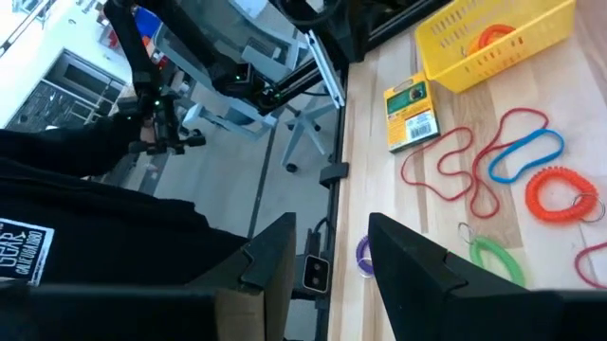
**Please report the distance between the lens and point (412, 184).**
~15.6 in.

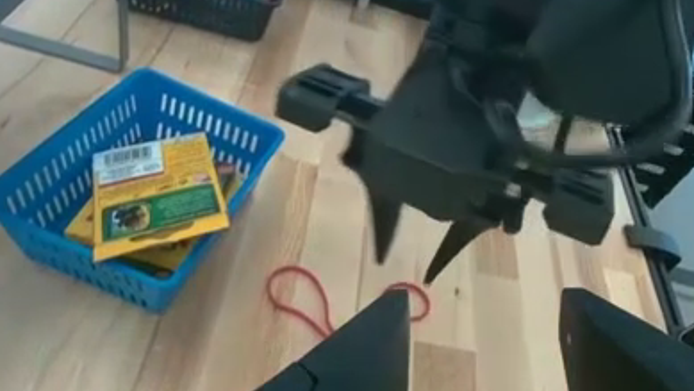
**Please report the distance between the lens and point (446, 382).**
~15.1 in.

